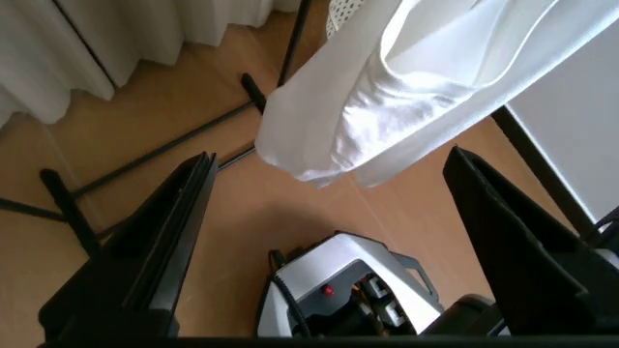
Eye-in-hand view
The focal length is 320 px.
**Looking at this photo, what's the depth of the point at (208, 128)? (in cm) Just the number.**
117.8

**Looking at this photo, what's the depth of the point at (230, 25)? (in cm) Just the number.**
133.3

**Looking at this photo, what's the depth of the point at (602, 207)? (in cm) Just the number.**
134.7

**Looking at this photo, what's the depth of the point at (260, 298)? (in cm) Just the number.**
105.1

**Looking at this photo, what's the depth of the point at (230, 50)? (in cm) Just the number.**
130.0

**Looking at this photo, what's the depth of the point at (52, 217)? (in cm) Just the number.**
86.6

